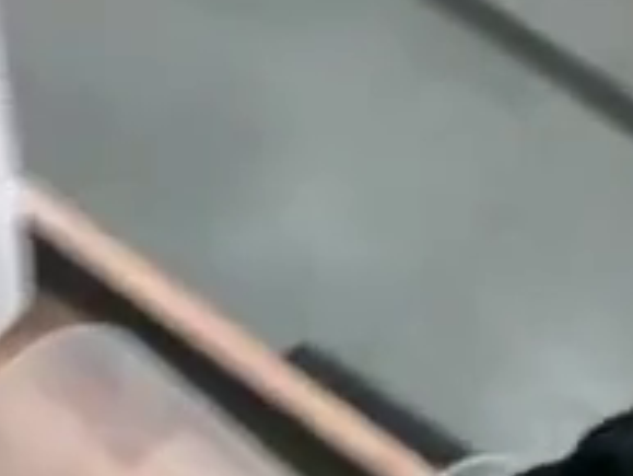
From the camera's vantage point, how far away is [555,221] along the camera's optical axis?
1.762 metres

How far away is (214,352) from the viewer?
1.891 ft

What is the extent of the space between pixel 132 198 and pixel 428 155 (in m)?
0.471

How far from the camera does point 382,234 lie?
172.5 centimetres

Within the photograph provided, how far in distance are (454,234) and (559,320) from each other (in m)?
0.221

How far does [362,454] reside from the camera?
547 mm

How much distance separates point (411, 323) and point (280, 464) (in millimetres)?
1101

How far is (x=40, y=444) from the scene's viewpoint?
1.794 ft

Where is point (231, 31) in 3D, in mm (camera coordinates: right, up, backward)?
(-130, 347, -1953)

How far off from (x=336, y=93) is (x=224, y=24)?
231 millimetres

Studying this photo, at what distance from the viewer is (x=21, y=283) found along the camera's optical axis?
542 millimetres

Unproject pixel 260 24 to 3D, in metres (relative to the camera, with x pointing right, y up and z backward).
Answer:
(-0.082, 0.364, -1.969)

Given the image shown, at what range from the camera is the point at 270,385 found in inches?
22.35

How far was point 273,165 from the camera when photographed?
1.790 metres

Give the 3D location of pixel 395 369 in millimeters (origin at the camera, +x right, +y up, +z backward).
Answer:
(118, -193, -1586)

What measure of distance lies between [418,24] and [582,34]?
0.315m

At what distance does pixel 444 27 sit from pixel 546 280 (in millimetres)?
560

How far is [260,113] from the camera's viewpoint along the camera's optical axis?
6.072ft
